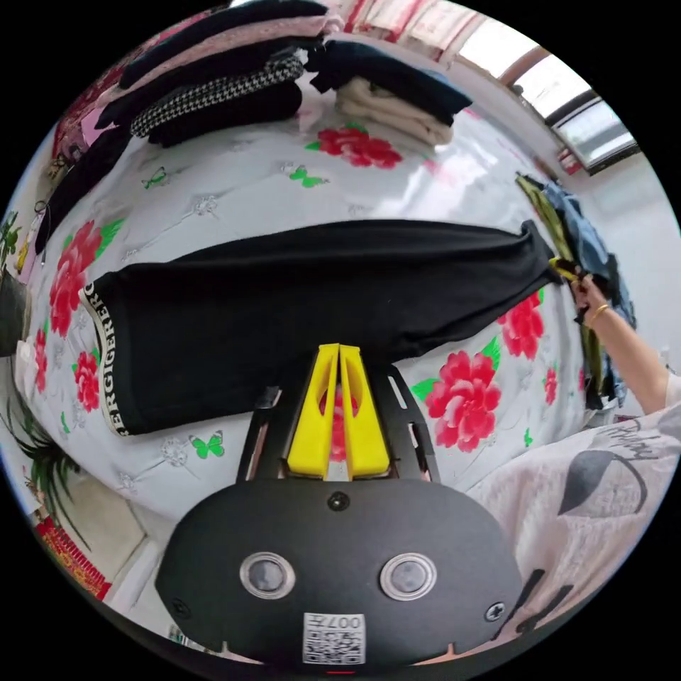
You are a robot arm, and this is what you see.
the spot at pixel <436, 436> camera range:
24.1 centimetres
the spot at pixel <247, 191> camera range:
22.6 centimetres
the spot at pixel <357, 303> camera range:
22.8 centimetres
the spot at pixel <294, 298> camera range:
21.5 centimetres
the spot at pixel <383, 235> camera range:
25.1 centimetres
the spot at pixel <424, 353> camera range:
24.7 centimetres
